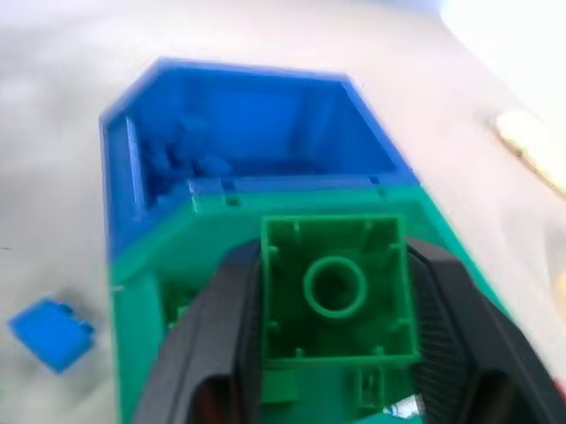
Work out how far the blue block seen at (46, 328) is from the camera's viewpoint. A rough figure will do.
186 millimetres

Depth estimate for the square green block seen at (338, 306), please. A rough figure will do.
87 millimetres

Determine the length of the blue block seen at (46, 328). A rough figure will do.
35 millimetres

